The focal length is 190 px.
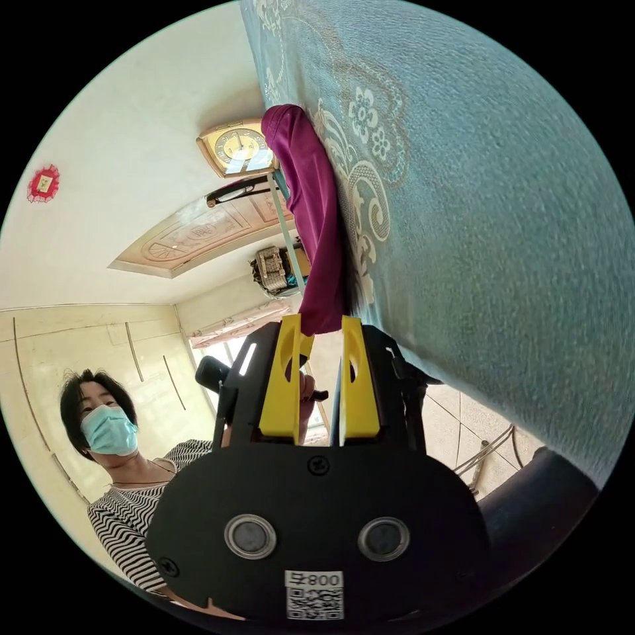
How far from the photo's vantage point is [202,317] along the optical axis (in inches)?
127.20

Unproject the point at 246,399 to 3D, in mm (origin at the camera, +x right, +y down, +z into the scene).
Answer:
(-30, 32, 68)

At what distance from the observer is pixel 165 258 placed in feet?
5.501

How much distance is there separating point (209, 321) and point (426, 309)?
3.847 metres

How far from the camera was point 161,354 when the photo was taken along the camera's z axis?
2599 mm

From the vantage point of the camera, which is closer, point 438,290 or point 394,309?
point 438,290

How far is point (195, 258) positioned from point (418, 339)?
8.911 feet

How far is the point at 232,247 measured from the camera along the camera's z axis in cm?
205.9

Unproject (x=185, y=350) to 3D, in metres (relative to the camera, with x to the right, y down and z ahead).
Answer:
(-2.823, 0.608, 3.296)

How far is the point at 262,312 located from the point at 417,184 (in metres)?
3.288

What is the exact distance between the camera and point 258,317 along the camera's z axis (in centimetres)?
319.7

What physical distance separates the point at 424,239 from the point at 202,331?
155.49 inches

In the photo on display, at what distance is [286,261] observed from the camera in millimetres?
2451

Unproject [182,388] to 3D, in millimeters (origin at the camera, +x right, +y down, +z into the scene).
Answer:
(-2663, 1305, 2886)

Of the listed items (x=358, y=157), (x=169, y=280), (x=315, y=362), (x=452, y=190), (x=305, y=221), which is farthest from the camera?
(x=315, y=362)

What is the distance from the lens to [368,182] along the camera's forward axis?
0.352 feet

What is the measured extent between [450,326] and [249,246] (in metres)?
2.459

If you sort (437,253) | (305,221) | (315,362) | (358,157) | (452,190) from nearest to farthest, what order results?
(452,190), (437,253), (358,157), (305,221), (315,362)

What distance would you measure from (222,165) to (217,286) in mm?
2781

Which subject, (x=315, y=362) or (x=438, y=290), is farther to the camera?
(x=315, y=362)

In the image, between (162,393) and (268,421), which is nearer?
(268,421)

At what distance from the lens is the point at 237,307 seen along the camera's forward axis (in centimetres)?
321.7

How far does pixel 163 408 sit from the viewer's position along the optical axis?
2235 millimetres
